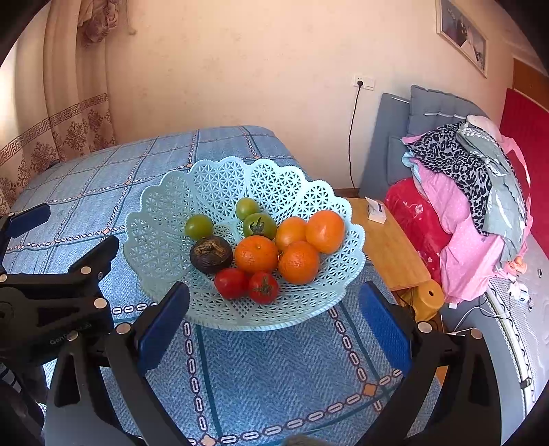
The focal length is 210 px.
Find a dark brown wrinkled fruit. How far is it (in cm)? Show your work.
Location: (210, 253)
Opposite edges: (192, 265), (230, 244)
Size in the image = √((230 − 192)² + (265 − 244)²) = 43 px
True size ≈ 4.0 cm
Distance from the camera = focal length × true size / size in the image = 210 × 4.0 / 43 = 19.5 cm
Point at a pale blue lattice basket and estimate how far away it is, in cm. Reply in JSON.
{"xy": [154, 212], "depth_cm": 18.7}
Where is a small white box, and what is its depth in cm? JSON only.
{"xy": [375, 208], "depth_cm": 97.7}
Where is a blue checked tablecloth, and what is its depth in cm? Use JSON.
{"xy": [274, 371], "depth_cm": 12.9}
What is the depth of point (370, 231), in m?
0.912
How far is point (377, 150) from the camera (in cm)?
128.6
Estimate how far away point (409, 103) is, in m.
1.035
